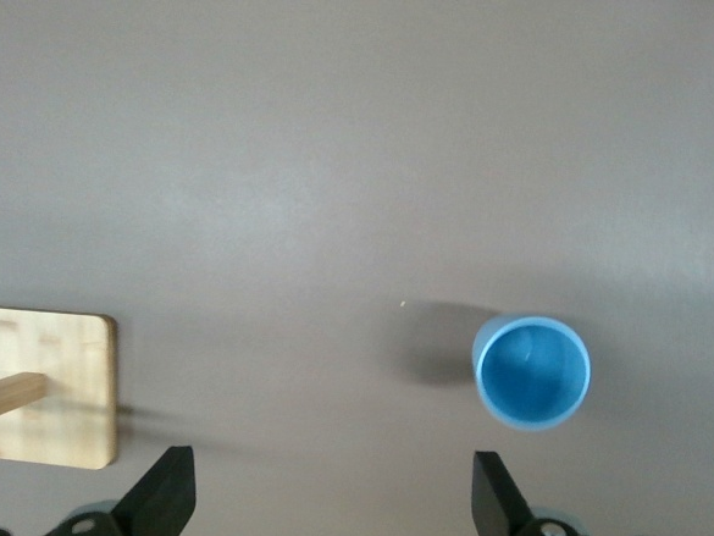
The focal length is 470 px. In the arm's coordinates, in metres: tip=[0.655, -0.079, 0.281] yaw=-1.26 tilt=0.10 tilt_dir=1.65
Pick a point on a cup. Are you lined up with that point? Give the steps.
Cup: at (532, 360)
Spot straight below the gripper: (384, 343)
Offset right in the image ≈ 0.135 m
Offset up in the image ≈ -0.014 m
Image right, in the arm's axes = (cos(yaw), sin(yaw)) = (cos(-1.26), sin(-1.26)) = (0.306, -0.952)
Image up, in the arm's axes = (-sin(yaw), cos(yaw)) = (0.952, 0.306)
Move = offset right × image right + offset up × image up = 0.135 × (0.306, -0.952) + (-0.014) × (0.952, 0.306) = (0.028, -0.133) m
Target = tip + move = (0.655, -0.079) + (0.028, -0.133) = (0.683, -0.212) m
Distance to move = √(0.028² + (-0.133)²) = 0.136 m
Lined up (within 0.02 m)? 0.136 ≥ 0.02, so no
